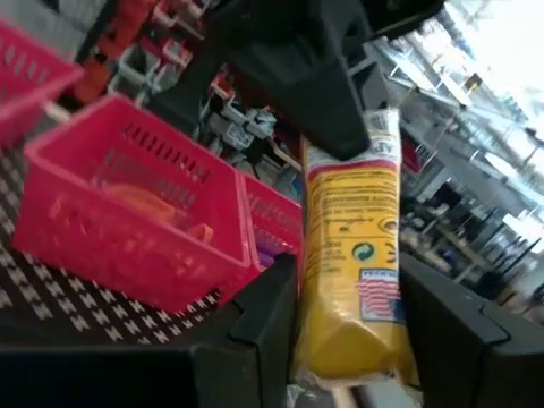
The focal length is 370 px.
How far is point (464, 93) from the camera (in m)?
4.519
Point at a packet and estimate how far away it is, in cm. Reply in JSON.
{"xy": [354, 349], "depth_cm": 8.3}
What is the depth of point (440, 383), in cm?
7.3
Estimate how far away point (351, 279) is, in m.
0.092
